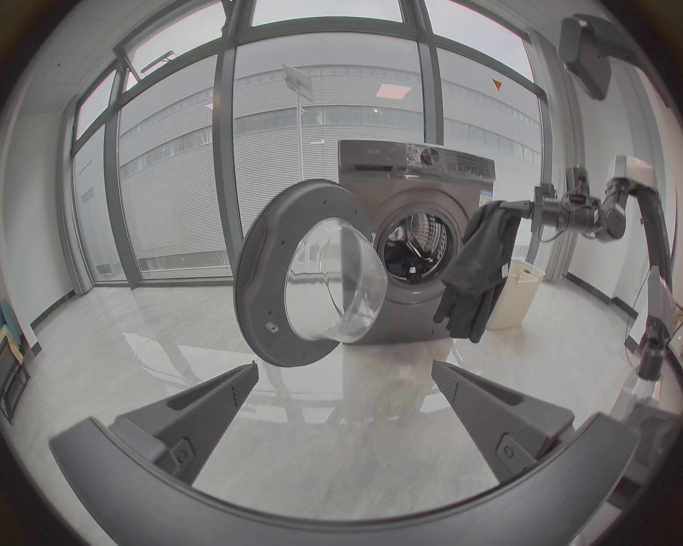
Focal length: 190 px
Please estimate how far the surface at (256, 241) lies from the surface at (303, 306). Tell me briefly. Answer: approx 15.4 centimeters
depth of the surface at (438, 335)
Tell me briefly. Answer: 82.0 centimeters, roughly.
Looking at this photo, would you say the surface at (393, 245) is nearer to the camera than the surface at (284, 133)? Yes or no? Answer: yes
Estimate how far from the lens the surface at (303, 306) is. Tell me briefly. Answer: Depth: 35.3 centimeters.
Can you tell me whether the surface at (256, 241) or the surface at (427, 407) is closer to the camera? Tell me briefly. Answer: The surface at (256, 241) is in front.
